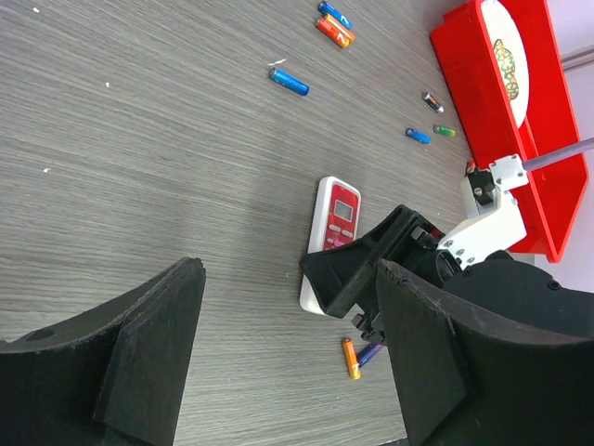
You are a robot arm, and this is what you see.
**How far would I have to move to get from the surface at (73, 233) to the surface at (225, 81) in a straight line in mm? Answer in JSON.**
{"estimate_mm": 171}

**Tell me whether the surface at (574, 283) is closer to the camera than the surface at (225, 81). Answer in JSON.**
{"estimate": false}

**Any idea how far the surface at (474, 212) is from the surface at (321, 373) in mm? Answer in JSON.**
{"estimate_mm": 212}

